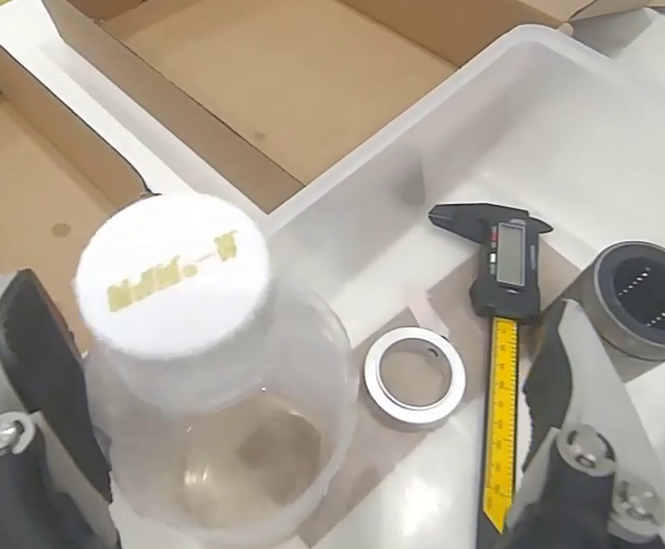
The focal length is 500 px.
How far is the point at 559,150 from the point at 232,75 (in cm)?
23.8

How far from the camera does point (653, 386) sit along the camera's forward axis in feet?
0.863

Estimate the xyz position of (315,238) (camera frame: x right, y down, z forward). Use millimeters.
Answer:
(-8, -16, 228)

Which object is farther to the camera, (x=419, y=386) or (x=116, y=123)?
(x=116, y=123)

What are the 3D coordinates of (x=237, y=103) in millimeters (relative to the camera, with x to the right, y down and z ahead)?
(-69, -125, 360)

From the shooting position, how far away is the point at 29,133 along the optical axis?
13.18 inches

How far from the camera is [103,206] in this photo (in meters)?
0.305

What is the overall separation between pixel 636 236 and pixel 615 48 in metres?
0.208

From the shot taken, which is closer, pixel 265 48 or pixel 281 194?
pixel 281 194

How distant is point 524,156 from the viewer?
311mm

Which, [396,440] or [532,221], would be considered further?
[532,221]

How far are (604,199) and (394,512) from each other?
0.210m

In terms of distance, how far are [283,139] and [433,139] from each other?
0.425 feet

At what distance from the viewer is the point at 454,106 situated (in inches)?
9.43

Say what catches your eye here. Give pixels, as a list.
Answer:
- clear bin (579, 55)
- clear jar (228, 425)

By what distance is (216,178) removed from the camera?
324 millimetres

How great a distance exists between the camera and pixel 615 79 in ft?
0.800

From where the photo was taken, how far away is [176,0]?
0.425 m
